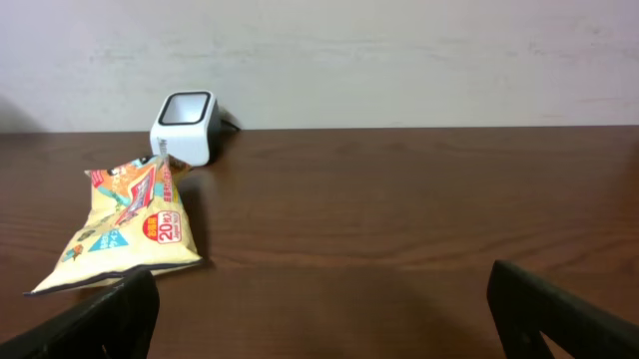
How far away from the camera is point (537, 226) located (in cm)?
35.3

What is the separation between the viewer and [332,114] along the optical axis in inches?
23.50

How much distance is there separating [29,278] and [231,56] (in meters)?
0.412

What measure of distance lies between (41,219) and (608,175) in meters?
0.749

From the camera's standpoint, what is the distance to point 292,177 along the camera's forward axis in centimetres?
46.7

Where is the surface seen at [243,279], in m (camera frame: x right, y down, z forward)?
(-0.071, 0.098, 0.311)

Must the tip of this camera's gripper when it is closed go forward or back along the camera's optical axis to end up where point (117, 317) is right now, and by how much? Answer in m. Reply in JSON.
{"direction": "back", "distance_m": 0.020}

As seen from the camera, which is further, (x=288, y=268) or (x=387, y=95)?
(x=387, y=95)

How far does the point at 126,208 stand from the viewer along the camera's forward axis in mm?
346

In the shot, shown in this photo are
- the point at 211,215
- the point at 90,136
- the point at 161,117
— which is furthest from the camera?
the point at 90,136

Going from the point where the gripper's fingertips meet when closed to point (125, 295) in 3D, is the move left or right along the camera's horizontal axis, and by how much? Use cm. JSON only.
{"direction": "left", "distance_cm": 4.7}

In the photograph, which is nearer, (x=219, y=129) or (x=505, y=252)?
(x=505, y=252)

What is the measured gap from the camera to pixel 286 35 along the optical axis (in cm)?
53.1

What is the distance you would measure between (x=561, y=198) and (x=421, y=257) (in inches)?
8.47

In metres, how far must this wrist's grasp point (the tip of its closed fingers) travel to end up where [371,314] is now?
0.199

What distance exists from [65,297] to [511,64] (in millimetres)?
675

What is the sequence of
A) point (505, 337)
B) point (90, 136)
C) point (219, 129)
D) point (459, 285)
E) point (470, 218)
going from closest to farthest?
point (505, 337) < point (459, 285) < point (470, 218) < point (219, 129) < point (90, 136)

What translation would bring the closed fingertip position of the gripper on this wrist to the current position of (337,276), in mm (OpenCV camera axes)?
(20, 59, 212)

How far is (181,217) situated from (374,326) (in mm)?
212

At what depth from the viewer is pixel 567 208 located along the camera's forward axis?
378mm

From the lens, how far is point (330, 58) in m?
0.545

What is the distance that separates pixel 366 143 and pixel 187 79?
0.340m

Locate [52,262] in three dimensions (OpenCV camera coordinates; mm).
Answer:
(-282, 91, 343)

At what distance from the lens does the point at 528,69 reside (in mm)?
534

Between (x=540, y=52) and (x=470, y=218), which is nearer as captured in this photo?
(x=470, y=218)

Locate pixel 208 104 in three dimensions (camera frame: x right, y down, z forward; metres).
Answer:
(-0.174, -0.119, 0.518)

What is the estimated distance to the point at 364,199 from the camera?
1.353ft
